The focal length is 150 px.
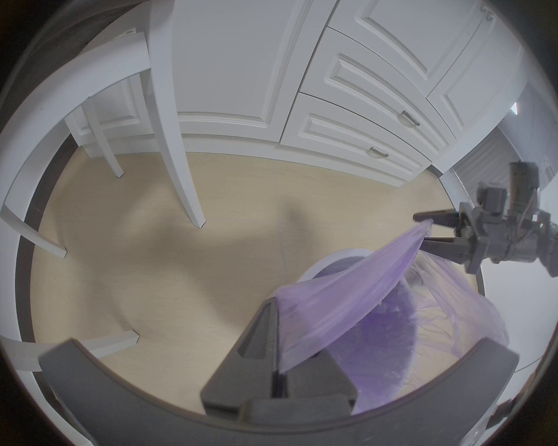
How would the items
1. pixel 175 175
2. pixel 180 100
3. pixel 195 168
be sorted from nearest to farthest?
1. pixel 175 175
2. pixel 180 100
3. pixel 195 168

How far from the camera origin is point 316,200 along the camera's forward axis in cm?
51.7

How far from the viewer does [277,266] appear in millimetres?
380

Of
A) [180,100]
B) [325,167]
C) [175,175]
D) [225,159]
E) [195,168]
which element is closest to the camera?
[175,175]

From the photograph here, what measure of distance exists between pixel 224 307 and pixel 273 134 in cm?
50.2

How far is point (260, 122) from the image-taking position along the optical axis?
1.290 ft

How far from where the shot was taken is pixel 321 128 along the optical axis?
16.58 inches

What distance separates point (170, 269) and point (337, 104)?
2.039 feet

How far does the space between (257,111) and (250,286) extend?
46.3 cm

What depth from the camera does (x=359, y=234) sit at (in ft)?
1.666

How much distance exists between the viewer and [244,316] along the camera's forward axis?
0.307 m

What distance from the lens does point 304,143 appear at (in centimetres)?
47.3

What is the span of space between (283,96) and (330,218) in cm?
39.7

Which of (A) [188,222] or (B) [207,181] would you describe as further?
(B) [207,181]

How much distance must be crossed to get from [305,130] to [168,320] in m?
0.634

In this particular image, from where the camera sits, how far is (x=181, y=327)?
25.6 centimetres

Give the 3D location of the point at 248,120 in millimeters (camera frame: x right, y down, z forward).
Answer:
(-89, -301, 381)

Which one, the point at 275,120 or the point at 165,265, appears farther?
the point at 275,120

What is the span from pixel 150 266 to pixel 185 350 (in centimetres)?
21.1

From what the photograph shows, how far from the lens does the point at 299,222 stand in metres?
0.457

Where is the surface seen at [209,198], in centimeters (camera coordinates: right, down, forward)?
(-20.0, -7.3, 41.0)

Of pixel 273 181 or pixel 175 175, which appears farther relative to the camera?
pixel 273 181

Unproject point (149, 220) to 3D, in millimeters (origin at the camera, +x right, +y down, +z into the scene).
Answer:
(-352, -9, 331)
